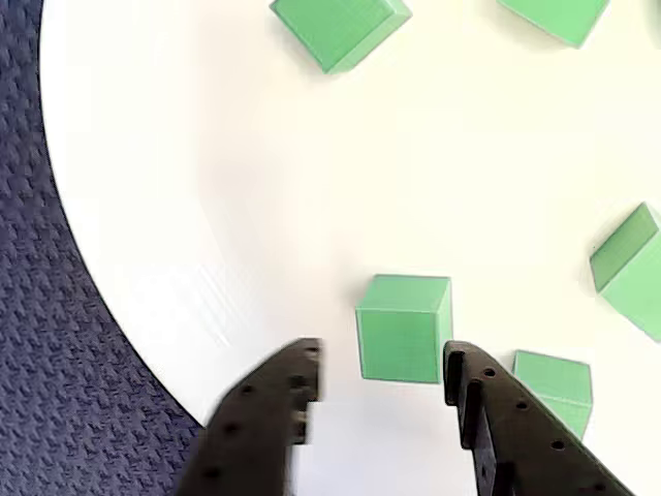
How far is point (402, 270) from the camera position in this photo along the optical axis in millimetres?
161
